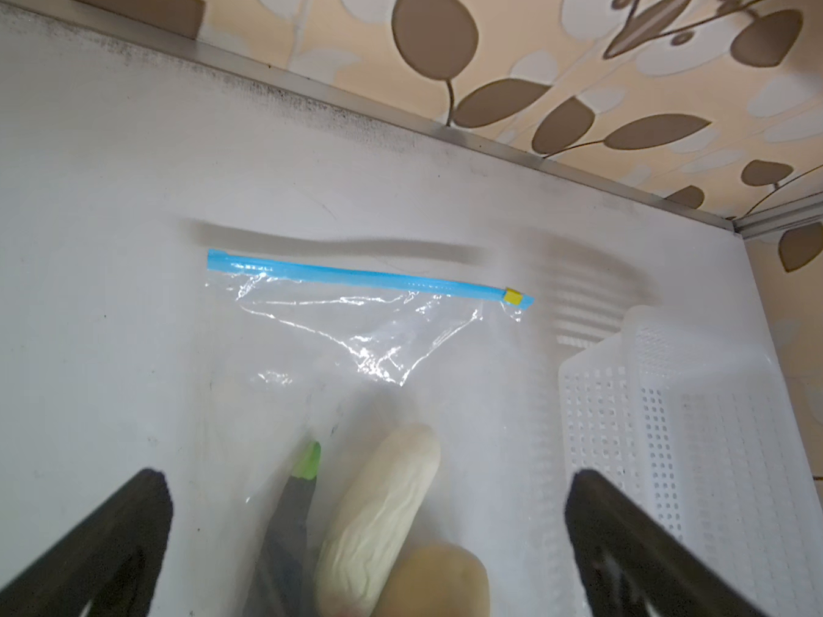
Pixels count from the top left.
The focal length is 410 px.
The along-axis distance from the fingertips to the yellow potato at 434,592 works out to 3.2 in.
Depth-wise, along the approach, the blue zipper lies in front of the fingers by 8.2 in.
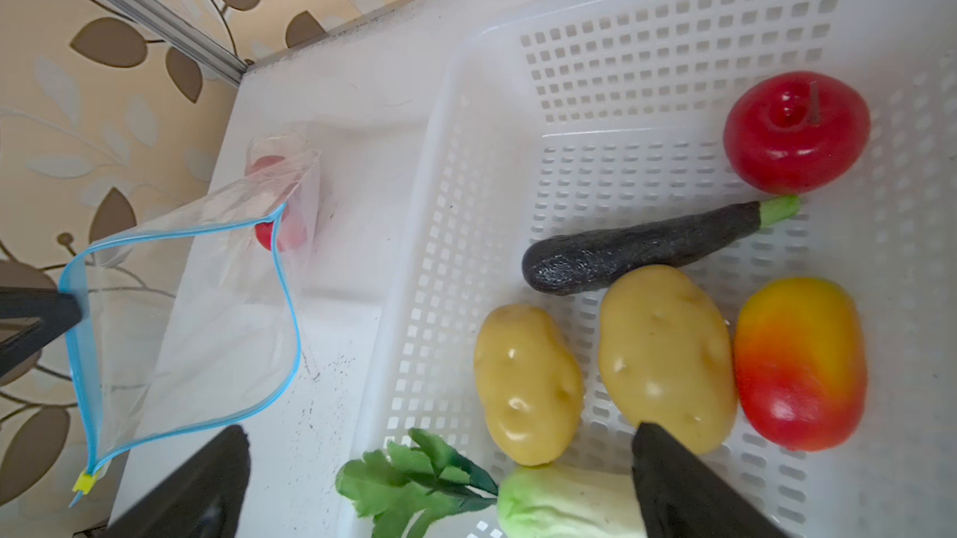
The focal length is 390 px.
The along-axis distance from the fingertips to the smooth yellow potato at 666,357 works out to 3.4 in.
